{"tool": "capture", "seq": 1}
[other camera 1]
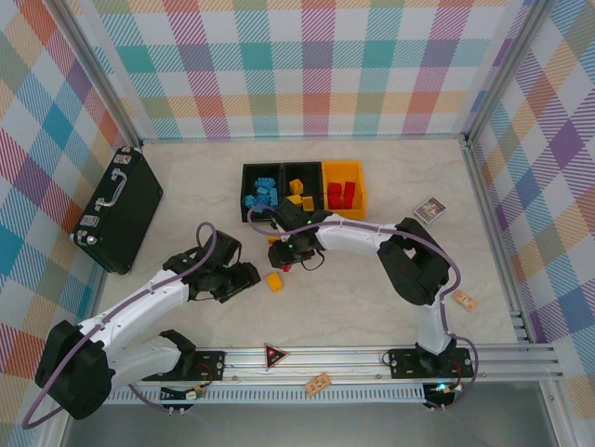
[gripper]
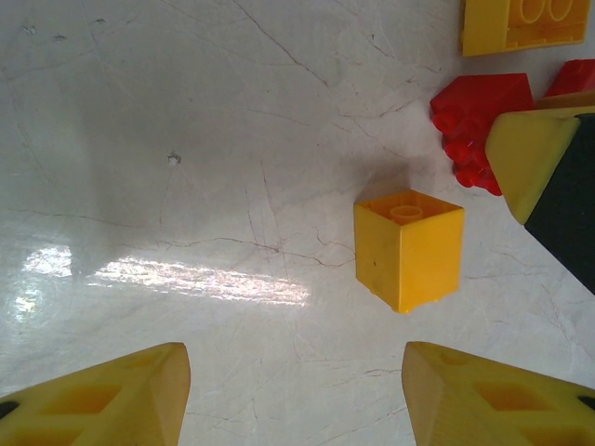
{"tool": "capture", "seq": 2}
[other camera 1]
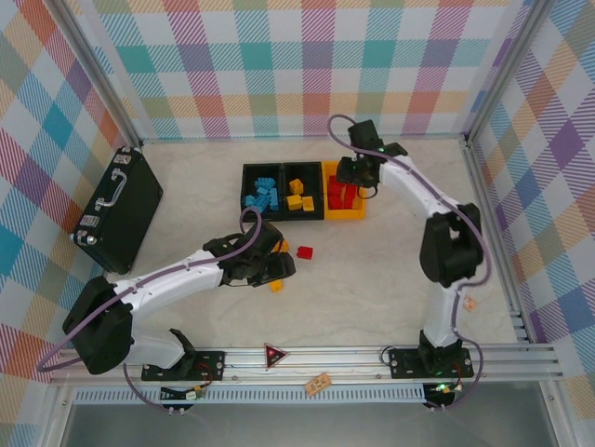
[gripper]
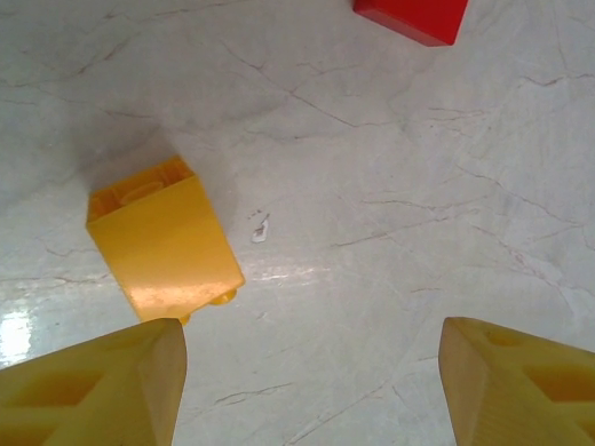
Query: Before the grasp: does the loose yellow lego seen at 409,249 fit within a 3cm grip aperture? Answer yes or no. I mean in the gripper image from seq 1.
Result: no
